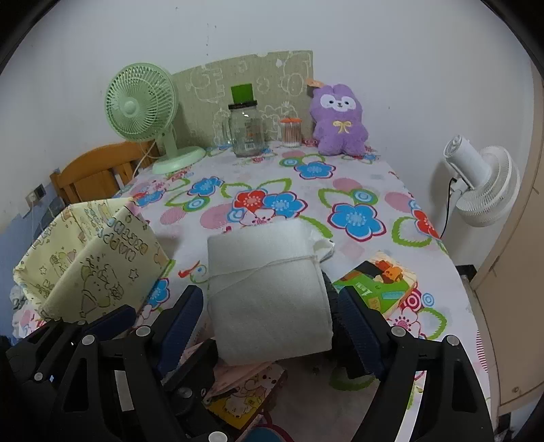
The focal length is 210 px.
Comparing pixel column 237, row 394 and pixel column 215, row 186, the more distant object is pixel column 215, row 186.
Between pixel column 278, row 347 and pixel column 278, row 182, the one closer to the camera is pixel column 278, row 347.
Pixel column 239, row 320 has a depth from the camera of eleven centimetres.
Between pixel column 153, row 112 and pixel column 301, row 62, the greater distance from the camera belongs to pixel column 301, row 62.
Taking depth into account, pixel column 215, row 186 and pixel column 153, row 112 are twenty-five centimetres apart.
